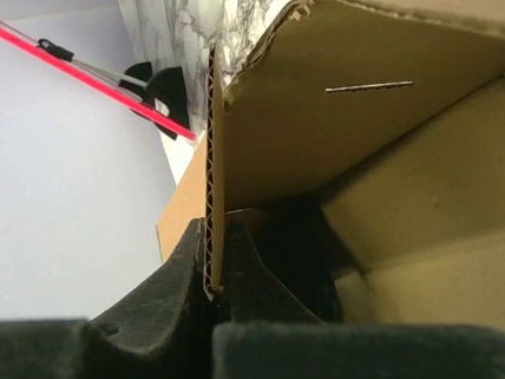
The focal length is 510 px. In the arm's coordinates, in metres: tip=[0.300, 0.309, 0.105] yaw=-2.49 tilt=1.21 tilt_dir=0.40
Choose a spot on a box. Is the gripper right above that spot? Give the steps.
Box: at (407, 105)
Where the gripper would land: (480, 162)
Gap right in the picture: about -0.017 m
Gap up in the picture: about 0.018 m
Picture right, in the arm's axes = (cos(yaw), sin(yaw)) = (cos(-2.49), sin(-2.49)) = (-0.795, -0.606)
Picture up, in the arm's axes = (-sin(yaw), cos(yaw)) = (0.606, -0.795)
Move = gap right * picture right + gap up * picture up = -0.017 * (-0.795, -0.606) + 0.018 * (0.606, -0.795) = (0.024, -0.004) m
New position = tip + move = (0.300, 0.309) + (0.024, -0.004) = (0.324, 0.305) m
Distance to move = sqrt(0.024^2 + (-0.004)^2) = 0.024 m
Lined up (within 0.02 m)? 0.024 >= 0.02, so no
